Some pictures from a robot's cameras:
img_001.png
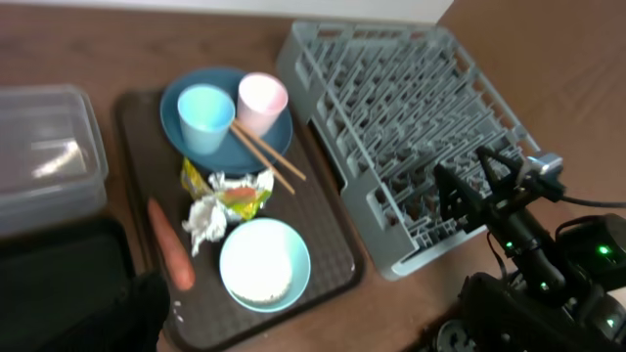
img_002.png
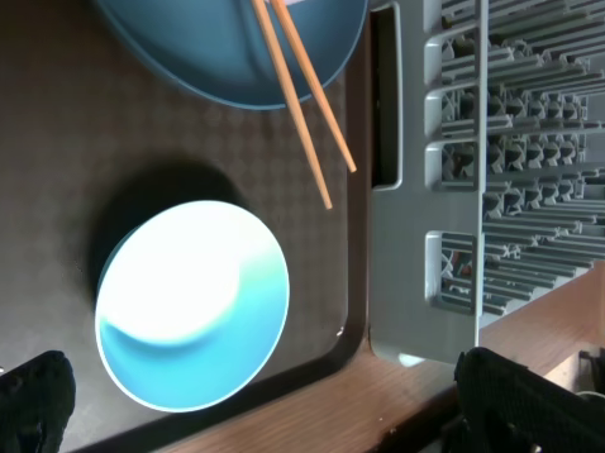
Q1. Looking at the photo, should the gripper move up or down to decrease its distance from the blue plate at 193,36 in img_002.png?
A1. up

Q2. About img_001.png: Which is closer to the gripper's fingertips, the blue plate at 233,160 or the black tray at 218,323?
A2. black tray

